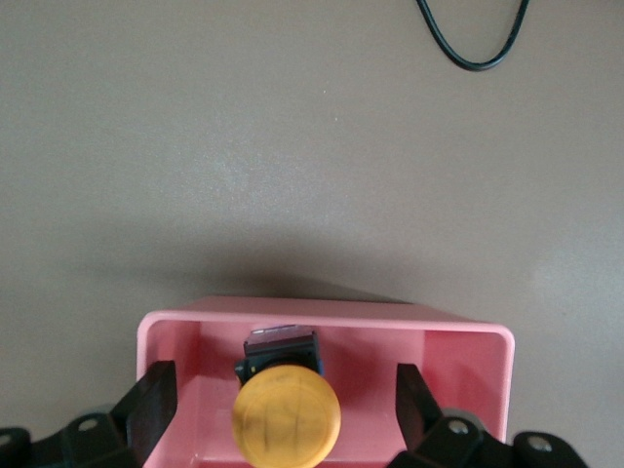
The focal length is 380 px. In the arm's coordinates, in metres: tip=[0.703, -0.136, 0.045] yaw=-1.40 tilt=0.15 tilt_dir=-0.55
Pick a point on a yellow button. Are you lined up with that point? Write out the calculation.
Yellow button: at (285, 417)
Where the gripper would land: (289, 372)
Gap right in the picture ≈ -0.004 m
Gap up in the picture ≈ -0.003 m
Picture right, in the arm's axes = (cos(yaw), sin(yaw)) = (cos(-1.40), sin(-1.40)) = (0.170, -0.985)
Picture up, in the arm's axes = (-sin(yaw), cos(yaw)) = (0.985, 0.170)
Move = gap right * picture right + gap up * picture up = -0.004 * (0.170, -0.985) + (-0.003) * (0.985, 0.170) = (-0.004, 0.003) m
Target = tip + move = (0.703, -0.136) + (-0.004, 0.003) = (0.699, -0.133) m
Length of the move = sqrt((-0.004)^2 + 0.003^2) = 0.005 m
Lined up (within 0.02 m)? 0.005 < 0.02, so yes
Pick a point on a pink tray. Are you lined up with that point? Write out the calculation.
Pink tray: at (467, 367)
Where the gripper would land: (289, 372)
Gap right in the picture ≈ 0.084 m
Gap up in the picture ≈ -0.003 m
Picture right, in the arm's axes = (cos(yaw), sin(yaw)) = (cos(-1.40), sin(-1.40)) = (0.170, -0.985)
Picture up, in the arm's axes = (-sin(yaw), cos(yaw)) = (0.985, 0.170)
Move = gap right * picture right + gap up * picture up = 0.084 * (0.170, -0.985) + (-0.003) * (0.985, 0.170) = (0.011, -0.083) m
Target = tip + move = (0.703, -0.136) + (0.011, -0.083) = (0.714, -0.219) m
Length of the move = sqrt(0.011^2 + (-0.083)^2) = 0.084 m
Lined up (within 0.02 m)? 0.084 >= 0.02, so no
